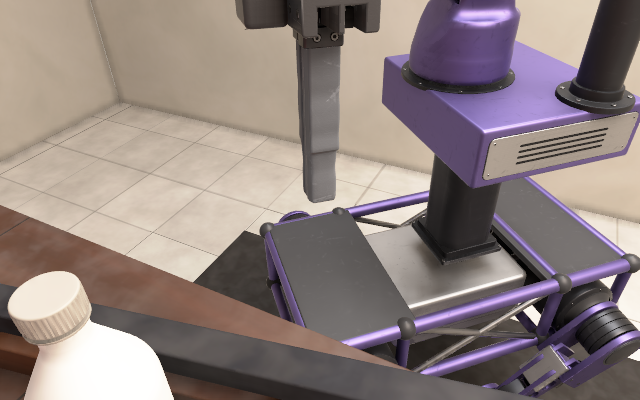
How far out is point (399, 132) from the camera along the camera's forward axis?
1.935 meters

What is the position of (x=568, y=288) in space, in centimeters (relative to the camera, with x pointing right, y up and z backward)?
(41.2, -14.7, -77.6)

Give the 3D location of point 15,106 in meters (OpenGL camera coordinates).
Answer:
(-1.394, 0.428, -2.142)

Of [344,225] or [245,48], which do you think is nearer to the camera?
[344,225]

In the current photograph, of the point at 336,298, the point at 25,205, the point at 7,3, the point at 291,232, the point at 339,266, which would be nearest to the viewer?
the point at 336,298

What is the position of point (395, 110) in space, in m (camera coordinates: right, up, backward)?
(0.118, 0.140, -0.729)

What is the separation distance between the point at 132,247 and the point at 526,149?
56.34 inches

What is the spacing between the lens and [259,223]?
5.696 ft

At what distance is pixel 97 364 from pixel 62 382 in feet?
0.053

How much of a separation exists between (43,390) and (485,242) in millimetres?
742

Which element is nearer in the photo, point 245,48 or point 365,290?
point 365,290

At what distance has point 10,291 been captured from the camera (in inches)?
15.06

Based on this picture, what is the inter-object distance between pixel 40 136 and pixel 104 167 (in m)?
0.482

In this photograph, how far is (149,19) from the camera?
87.71 inches

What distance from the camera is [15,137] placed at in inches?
85.72

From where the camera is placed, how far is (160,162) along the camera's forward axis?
2.109 metres

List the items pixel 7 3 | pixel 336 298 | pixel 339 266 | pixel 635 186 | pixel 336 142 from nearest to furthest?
pixel 336 142 < pixel 336 298 < pixel 339 266 < pixel 635 186 < pixel 7 3

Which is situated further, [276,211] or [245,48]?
[245,48]

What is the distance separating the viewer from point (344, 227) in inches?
35.72

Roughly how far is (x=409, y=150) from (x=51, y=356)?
1833 mm

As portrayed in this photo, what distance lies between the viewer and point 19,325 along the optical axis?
201 millimetres

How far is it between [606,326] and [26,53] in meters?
2.421

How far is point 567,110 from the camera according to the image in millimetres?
563
